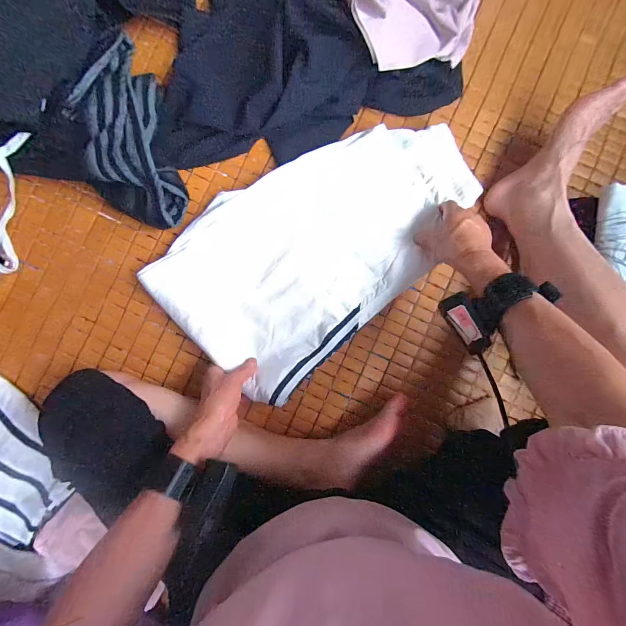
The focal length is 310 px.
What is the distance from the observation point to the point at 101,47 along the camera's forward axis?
0.47 meters

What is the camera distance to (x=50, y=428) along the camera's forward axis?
391 millimetres

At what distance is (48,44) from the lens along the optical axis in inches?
17.32

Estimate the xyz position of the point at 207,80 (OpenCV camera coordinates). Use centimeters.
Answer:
(-16.4, -36.0, 47.9)

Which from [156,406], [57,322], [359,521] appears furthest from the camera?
[57,322]

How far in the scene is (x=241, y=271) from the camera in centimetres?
47.3

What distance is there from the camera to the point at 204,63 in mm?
481

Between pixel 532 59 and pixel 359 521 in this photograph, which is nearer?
pixel 359 521

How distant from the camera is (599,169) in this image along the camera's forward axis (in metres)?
0.52

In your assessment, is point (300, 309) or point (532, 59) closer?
point (300, 309)

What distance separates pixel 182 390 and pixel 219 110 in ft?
1.45

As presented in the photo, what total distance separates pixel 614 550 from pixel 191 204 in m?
0.58

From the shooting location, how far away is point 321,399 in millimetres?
496

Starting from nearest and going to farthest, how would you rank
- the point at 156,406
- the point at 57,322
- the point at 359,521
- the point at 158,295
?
the point at 359,521, the point at 156,406, the point at 158,295, the point at 57,322

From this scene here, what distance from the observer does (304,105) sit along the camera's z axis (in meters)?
0.47

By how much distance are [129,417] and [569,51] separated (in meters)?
0.91

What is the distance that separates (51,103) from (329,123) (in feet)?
1.27

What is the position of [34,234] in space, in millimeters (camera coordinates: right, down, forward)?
(-445, -125, 494)

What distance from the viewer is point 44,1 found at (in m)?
0.45

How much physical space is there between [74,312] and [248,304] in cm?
29.1

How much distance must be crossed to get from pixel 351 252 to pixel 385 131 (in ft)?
0.62

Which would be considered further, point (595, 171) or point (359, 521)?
point (595, 171)

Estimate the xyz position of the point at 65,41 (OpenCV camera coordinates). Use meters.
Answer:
(-0.359, -0.393, 0.448)
